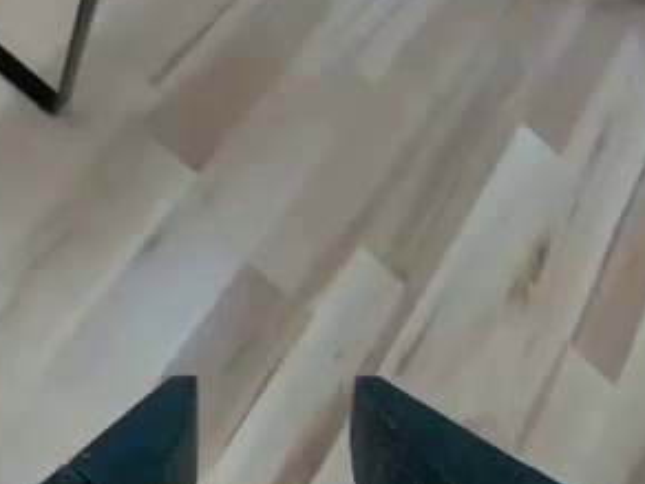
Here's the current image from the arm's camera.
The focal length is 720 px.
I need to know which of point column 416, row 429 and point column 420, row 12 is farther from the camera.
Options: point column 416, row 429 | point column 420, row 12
point column 420, row 12

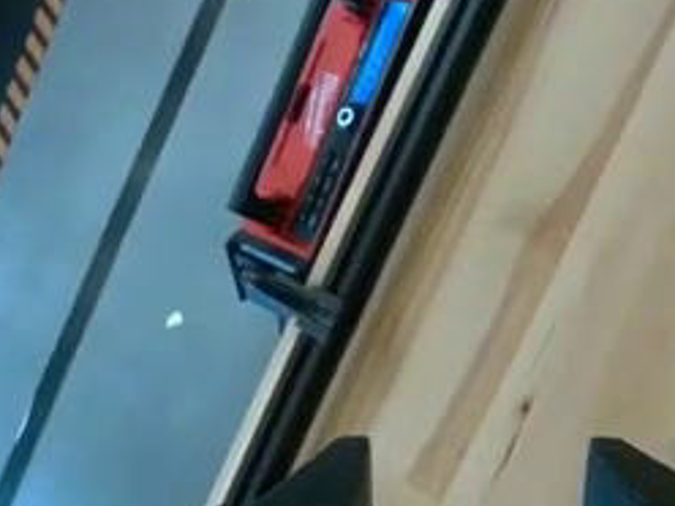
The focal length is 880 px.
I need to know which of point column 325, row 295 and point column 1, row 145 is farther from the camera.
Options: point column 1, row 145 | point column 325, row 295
point column 1, row 145

